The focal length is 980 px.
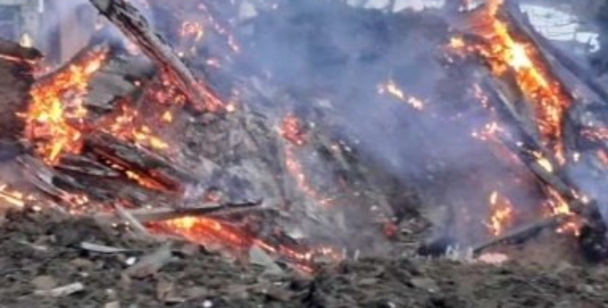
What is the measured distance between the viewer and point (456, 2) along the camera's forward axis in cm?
1569

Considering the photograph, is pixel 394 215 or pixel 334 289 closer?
pixel 334 289

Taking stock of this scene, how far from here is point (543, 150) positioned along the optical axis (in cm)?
1056

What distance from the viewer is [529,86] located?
11.2 m

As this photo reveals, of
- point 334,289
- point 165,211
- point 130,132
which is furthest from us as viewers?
point 130,132

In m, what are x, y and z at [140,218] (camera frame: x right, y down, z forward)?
(-1.38, 0.54, 8.18)

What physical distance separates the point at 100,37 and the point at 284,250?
3776mm

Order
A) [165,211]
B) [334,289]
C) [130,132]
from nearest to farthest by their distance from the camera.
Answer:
[334,289] → [165,211] → [130,132]

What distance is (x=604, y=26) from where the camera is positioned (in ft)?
62.5

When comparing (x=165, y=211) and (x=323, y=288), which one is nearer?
(x=323, y=288)

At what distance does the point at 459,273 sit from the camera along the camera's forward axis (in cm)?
609

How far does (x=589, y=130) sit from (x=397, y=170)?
217cm

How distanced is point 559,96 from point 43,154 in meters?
5.67

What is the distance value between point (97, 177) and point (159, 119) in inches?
44.3

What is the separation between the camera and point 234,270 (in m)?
6.20

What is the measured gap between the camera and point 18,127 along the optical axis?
32.2ft

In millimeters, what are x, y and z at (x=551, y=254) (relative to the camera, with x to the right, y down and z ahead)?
(2402, 977, 9768)

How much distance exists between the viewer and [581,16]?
78.9ft

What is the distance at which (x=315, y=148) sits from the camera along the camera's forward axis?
10674 mm

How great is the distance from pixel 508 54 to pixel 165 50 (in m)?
3.99

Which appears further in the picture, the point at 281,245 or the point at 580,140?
the point at 580,140

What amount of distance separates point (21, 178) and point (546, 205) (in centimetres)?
531

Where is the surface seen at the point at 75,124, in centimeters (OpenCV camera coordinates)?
(-229, -29, 967)
